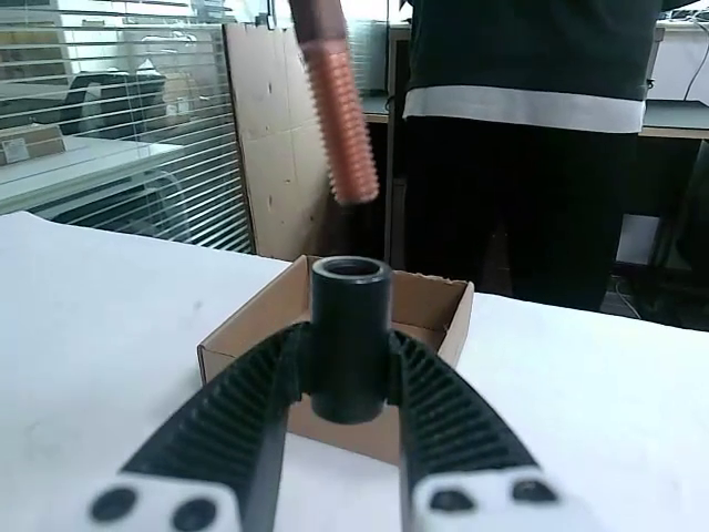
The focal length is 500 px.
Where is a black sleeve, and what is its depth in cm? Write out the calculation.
Position in the image: (350, 321)
Opposite edges: (347, 424), (353, 257)
Size in the image = √((353 - 347)² + (424 - 257)²) = 167 px
Actual size ≈ 4.6 cm
Depth = focal length × actual size / size in the image = 500 × 4.6 / 167 = 13.8 cm
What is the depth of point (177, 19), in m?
1.015
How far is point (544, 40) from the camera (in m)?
0.705
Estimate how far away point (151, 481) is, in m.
0.078
